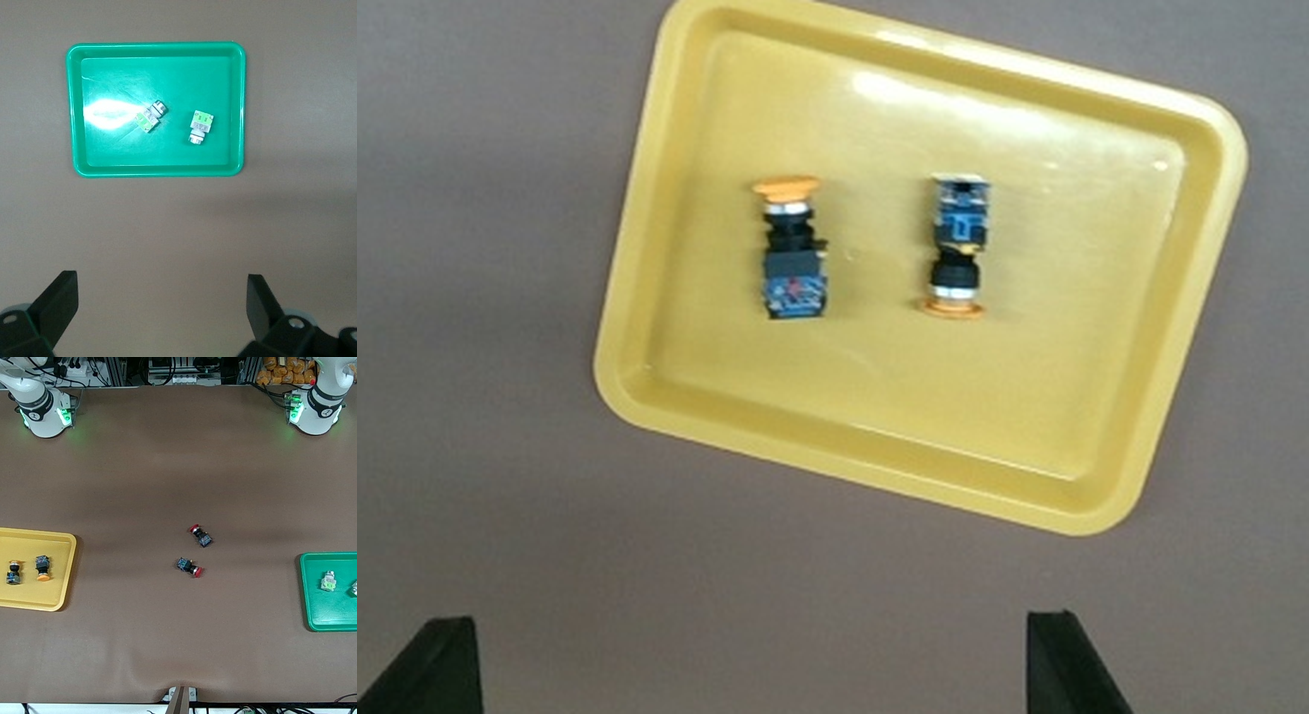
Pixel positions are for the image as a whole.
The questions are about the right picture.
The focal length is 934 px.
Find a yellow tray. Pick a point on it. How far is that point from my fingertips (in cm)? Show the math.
Where the fingertips would meet: at (753, 628), depth ~ 16.4 cm
Yellow tray: at (1077, 383), depth ~ 56.5 cm
Forward = object depth - fingertip depth = 56.5 - 16.4 = 40.1 cm
Right of the fingertips ~ 17.0 cm
Down from the fingertips ~ -0.3 cm
Total distance = sqrt(forward**2 + right**2 + down**2) = sqrt(40.1**2 + 17.0**2 + (-0.3)**2) = 43.6 cm
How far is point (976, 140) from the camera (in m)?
0.544
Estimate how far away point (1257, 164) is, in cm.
53.3
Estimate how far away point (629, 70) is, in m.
0.552
